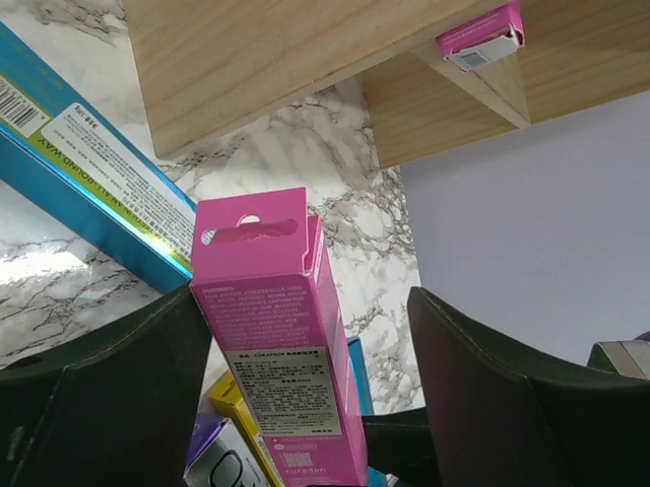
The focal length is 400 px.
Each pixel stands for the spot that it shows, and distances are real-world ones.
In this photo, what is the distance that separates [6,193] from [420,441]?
26.9 cm

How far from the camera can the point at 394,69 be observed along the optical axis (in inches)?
22.95

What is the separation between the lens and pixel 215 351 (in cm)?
31.8

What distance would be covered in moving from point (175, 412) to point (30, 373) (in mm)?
48

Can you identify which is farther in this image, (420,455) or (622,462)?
(420,455)

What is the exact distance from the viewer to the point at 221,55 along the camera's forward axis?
24.9 centimetres

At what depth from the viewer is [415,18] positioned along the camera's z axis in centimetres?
18.1

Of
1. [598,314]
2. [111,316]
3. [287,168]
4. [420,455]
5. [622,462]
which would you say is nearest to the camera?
[622,462]

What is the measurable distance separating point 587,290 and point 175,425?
63.9cm

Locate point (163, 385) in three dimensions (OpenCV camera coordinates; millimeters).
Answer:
(-42, 35, 101)

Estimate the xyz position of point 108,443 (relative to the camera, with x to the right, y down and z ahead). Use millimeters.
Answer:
(-43, 38, 76)

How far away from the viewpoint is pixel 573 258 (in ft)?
1.931

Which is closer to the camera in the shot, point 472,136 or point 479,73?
point 479,73

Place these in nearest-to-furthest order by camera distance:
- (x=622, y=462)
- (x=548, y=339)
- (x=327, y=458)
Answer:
(x=622, y=462) → (x=327, y=458) → (x=548, y=339)

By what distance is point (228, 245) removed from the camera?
11.7 cm

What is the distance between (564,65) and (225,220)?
510 millimetres

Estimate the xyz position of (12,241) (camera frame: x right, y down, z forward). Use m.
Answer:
(-0.175, -0.004, 0.218)

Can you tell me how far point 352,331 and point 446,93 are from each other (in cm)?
34.7

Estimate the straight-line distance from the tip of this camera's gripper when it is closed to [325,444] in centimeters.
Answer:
6.5

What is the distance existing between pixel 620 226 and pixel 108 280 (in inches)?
24.76

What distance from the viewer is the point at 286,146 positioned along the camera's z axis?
43.4cm

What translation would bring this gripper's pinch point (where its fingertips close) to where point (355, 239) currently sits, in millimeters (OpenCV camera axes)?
(44, -30, 375)

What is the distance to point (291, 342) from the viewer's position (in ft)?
0.420

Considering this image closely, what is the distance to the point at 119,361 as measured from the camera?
3.25 inches

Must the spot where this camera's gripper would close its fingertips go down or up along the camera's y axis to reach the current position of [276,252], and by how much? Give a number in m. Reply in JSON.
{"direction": "up", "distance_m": 0.018}

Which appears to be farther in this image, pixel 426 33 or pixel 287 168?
pixel 287 168

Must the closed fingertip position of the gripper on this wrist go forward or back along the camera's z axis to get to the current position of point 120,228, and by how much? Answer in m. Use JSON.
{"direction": "forward", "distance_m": 0.082}
